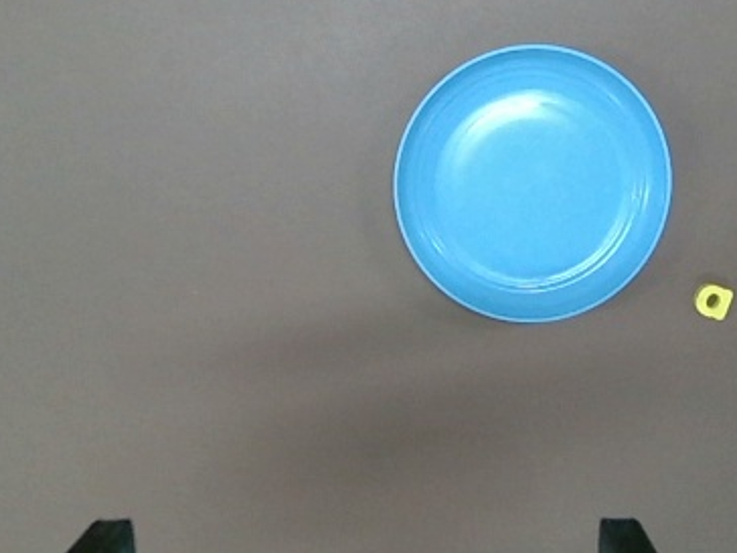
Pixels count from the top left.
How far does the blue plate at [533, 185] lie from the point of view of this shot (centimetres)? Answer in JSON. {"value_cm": 56.5}
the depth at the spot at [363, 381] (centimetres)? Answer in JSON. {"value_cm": 60.8}
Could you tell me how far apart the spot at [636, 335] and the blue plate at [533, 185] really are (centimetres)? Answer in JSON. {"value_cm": 14.1}
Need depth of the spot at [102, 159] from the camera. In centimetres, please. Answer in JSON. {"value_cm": 58.8}
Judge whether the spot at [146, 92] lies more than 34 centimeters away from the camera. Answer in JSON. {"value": true}
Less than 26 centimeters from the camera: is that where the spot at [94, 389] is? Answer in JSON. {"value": false}
